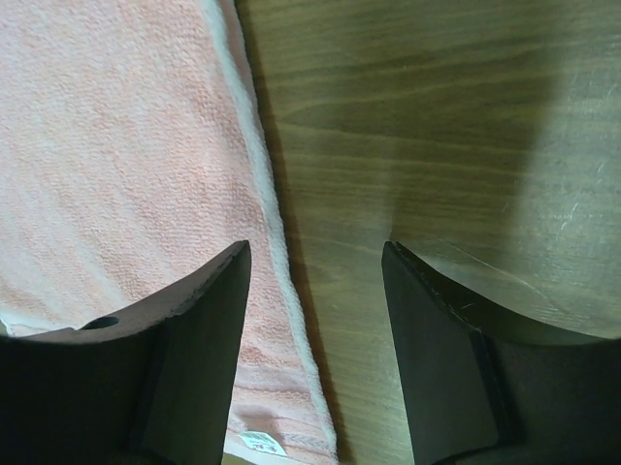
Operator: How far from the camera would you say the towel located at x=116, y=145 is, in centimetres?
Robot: ~20.5 cm
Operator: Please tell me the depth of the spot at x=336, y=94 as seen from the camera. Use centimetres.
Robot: ~14.2 cm
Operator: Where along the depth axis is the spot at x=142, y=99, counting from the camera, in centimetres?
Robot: ~18.2 cm
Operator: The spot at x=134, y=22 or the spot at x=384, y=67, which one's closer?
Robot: The spot at x=384, y=67
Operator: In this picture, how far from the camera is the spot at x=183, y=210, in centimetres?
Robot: ~20.0 cm
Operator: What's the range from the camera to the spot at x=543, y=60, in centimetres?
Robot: ~11.2 cm
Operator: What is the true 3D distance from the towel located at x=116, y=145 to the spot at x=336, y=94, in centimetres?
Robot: ~13.6 cm
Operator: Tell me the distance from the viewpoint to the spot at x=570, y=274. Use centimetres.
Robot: ~13.3 cm
